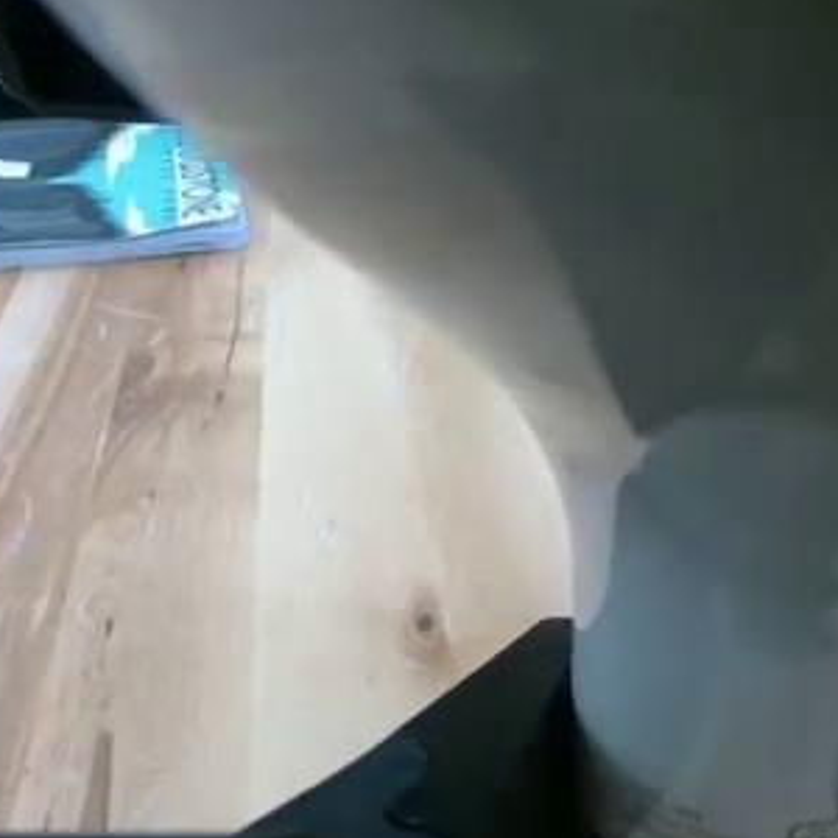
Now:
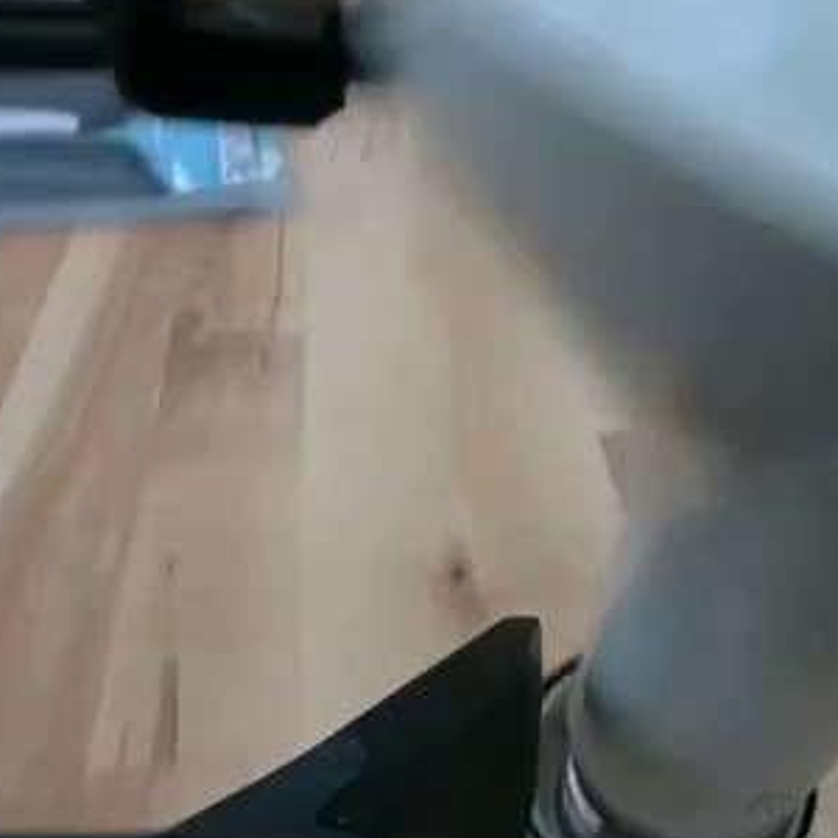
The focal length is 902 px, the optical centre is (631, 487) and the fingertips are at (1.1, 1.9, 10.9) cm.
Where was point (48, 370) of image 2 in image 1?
out of view
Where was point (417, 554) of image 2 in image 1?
[382, 604]
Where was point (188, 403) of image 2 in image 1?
[134, 451]
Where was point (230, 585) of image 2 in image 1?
[174, 648]
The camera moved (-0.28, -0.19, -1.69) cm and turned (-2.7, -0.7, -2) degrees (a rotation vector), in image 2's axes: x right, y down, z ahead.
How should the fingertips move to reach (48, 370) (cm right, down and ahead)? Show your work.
Match in image 1: out of view, so can't triangulate
Depth by eye ~ 27.6 cm
Right of the camera ~ -18.0 cm
Down from the camera ~ -3.6 cm
From the fingertips = (right, down, depth) - fingertips = (-18.0, -3.6, 27.6) - (1.1, 1.9, 10.9) = (-19.1, -5.5, 16.7) cm
Between the fingers? no
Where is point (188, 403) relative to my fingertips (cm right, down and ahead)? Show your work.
Match in image 1: (134, 451)
Lens distortion: small
Without the rotation = (134, 451) rotated by (2.7, 0.7, 2) degrees = (149, 392)
Disparity in x = 149 - 188 = -39 px
Pixels from centre = 149 - 631 = -482 px
Depth = (focal length * move right - pixels from centre * move ahead) / disparity = (902 * (-0.28) - (-482) * (-1.69)) / (-39) = (-252.56 - 814.58) / (-39) = -1067.14 / (-39) = 27.4 cm
Right of the camera ~ -13.6 cm
Down from the camera ~ -2.6 cm
From the fingertips = (right, down, depth) - fingertips = (-13.6, -2.6, 27.4) - (1.1, 1.9, 10.9) = (-14.7, -4.5, 16.5) cm
Between the fingers? no
